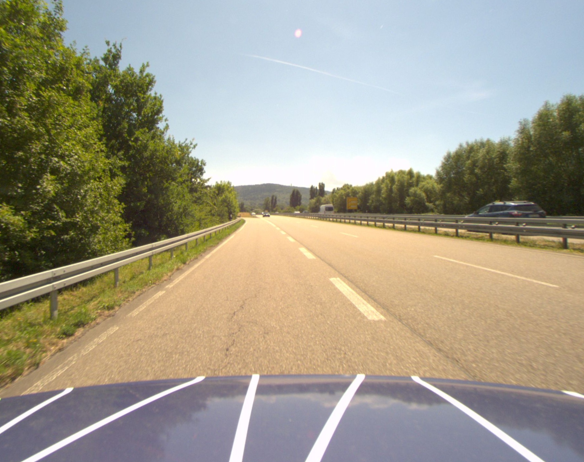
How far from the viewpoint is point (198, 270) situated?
8.79 metres

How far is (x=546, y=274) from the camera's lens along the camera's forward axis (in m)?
8.21

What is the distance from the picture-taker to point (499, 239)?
1593cm

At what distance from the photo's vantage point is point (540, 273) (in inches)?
328

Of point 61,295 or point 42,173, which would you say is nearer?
point 61,295

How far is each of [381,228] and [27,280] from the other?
81.2 feet

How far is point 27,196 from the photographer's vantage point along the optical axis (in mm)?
6129

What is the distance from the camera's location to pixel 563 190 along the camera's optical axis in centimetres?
3517

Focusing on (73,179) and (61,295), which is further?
(73,179)

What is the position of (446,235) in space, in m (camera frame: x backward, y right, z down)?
(-19.49, 8.84, 0.22)

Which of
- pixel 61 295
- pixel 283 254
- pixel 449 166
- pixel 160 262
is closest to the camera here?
pixel 61 295

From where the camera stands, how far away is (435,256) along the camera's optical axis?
11177mm

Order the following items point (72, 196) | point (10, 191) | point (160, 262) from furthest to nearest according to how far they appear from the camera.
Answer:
1. point (160, 262)
2. point (72, 196)
3. point (10, 191)

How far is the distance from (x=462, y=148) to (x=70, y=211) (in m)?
54.3

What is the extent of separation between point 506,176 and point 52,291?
168 feet

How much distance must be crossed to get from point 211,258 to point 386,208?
2257 inches

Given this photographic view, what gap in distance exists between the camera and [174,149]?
43.4 ft

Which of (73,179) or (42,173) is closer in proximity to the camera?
(42,173)

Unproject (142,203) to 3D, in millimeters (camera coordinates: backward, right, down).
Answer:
(-13208, -6834, -1227)

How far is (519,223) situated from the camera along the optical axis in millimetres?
13939

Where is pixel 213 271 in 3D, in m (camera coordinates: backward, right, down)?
(-8.85, -2.36, 1.17)

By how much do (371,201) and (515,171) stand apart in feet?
122

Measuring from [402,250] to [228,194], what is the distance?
38.6m
